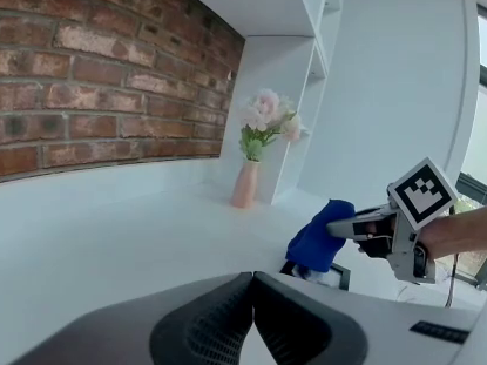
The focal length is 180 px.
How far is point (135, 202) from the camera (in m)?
0.358
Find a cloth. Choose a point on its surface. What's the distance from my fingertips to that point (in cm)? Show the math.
Where the fingertips would meet: at (263, 264), depth ≈ 11.0 cm
Cloth: at (318, 237), depth ≈ 29.5 cm
Ahead = object depth − fingertip depth = 29.5 − 11.0 = 18.5 cm
Right of the fingertips ≈ 11.1 cm
Down from the fingertips ≈ 4.3 cm
Total distance = √(ahead² + right² + down²) = √(18.5² + 11.1² + 4.3²) = 22.0 cm
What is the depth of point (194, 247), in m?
0.287
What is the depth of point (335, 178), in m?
0.742
